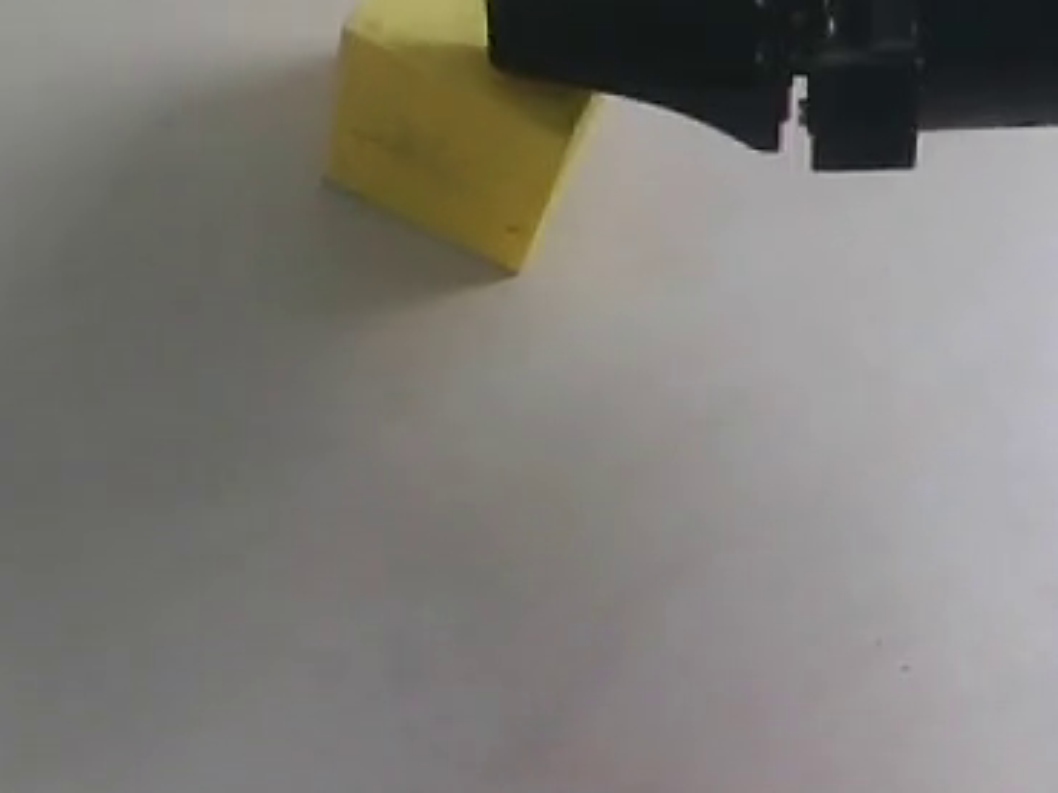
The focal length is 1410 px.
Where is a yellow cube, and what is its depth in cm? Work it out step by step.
Pixel: (456, 145)
Endpoints: (349, 17), (582, 123)
Span in pixels = √((582 − 349)² + (123 − 17)²) = 256 px
Real span ≈ 5.9 cm
Depth = focal length × real span / span in pixels = 1410 × 5.9 / 256 = 32.5 cm
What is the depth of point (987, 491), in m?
0.408
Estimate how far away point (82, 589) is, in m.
0.327
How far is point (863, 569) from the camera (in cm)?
38.7
